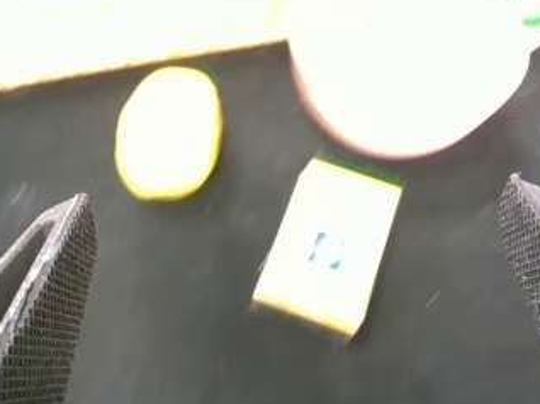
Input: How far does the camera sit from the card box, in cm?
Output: 31.7
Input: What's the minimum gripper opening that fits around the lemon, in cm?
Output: 6.4
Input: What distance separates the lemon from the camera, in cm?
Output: 33.2
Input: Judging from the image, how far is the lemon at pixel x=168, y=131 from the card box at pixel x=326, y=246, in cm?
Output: 11.7
